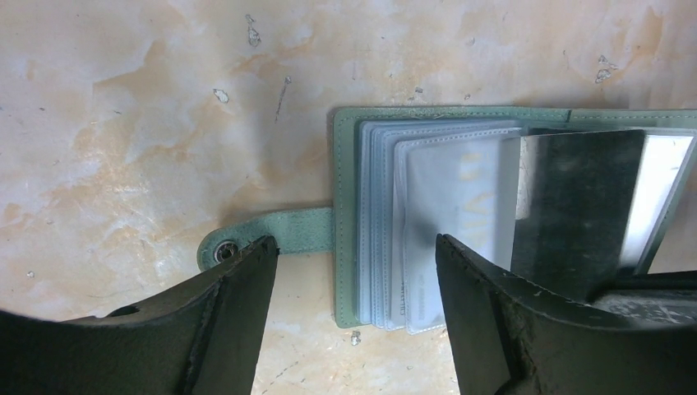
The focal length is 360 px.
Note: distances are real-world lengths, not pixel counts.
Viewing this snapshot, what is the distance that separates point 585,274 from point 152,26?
0.655 feet

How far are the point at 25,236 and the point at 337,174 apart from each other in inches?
4.76

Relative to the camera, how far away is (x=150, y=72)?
4.91 inches

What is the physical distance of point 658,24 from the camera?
16.0 cm

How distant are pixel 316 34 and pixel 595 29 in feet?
0.403

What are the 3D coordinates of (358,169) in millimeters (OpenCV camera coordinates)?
(2, -11, 143)

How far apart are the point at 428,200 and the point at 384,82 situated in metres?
0.051

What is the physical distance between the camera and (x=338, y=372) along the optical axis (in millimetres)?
185

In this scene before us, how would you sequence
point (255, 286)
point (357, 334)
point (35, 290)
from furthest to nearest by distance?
1. point (357, 334)
2. point (35, 290)
3. point (255, 286)

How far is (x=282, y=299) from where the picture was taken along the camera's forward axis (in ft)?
0.539

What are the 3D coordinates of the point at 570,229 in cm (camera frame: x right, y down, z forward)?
(9.2, 1.3, 14.9)

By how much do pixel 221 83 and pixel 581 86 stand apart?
0.157 metres

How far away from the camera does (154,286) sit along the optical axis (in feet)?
0.490

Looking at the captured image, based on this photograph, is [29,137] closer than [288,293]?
Yes

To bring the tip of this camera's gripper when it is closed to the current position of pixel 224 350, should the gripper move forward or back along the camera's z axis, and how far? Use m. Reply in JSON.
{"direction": "back", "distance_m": 0.057}

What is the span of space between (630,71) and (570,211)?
78 millimetres

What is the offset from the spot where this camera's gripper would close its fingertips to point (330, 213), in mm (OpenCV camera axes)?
(-10, -12, 4)

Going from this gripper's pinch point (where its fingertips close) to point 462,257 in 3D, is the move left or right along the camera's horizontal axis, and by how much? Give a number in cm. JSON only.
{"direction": "right", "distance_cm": 3.5}

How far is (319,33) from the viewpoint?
13.2 centimetres

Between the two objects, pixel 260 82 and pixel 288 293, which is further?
pixel 288 293

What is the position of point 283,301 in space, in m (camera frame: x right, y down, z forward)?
(-0.033, 0.048, 0.165)

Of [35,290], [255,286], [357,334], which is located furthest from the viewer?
[357,334]

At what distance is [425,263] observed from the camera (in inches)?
6.14

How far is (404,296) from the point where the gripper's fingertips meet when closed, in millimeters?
36

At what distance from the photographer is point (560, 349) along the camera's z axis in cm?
5.9

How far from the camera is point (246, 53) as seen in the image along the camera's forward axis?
129 millimetres
